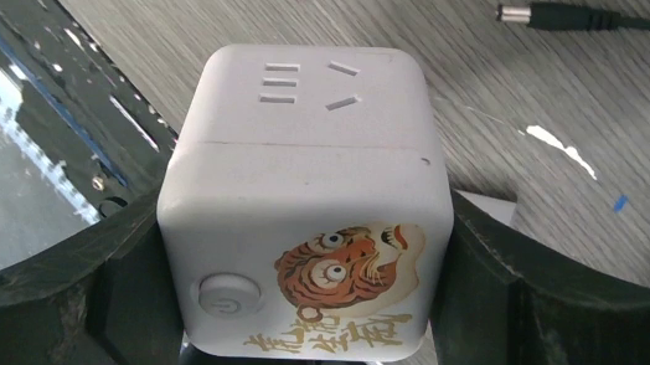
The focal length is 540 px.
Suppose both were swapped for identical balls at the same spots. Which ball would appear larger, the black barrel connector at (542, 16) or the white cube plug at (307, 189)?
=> The white cube plug.
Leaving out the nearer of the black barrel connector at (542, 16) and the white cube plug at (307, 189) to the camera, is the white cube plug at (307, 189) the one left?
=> No.
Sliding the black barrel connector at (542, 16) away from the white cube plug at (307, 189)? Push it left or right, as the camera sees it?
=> Right.
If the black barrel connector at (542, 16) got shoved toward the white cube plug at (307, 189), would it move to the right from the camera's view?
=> No.
